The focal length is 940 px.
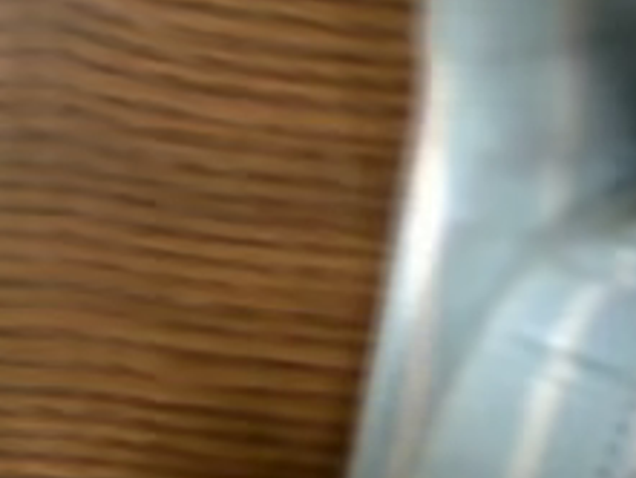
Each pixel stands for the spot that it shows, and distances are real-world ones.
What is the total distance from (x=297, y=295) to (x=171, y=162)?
0.055ft

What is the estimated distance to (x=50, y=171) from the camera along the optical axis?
3.19 inches

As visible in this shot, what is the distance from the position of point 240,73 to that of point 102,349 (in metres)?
0.03

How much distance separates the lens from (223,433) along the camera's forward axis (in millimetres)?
92

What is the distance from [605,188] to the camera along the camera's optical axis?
81mm

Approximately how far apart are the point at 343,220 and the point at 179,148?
0.052 ft

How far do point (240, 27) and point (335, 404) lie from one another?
0.121 feet

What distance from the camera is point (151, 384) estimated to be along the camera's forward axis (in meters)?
0.09

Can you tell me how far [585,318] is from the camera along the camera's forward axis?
0.280ft

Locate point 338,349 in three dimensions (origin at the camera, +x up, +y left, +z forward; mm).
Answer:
(-11, -2, 89)

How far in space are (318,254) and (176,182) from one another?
14 millimetres

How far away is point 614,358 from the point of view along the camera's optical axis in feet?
0.28

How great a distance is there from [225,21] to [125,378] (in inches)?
1.39

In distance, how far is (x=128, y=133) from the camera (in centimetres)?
8.0

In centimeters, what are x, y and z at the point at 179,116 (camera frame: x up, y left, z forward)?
(1.0, 1.2, 8.0)

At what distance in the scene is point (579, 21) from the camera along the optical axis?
7.7 cm

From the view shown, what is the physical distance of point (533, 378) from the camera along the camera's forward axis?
0.288ft

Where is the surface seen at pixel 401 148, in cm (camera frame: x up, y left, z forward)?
(0.8, -0.7, 8.1)
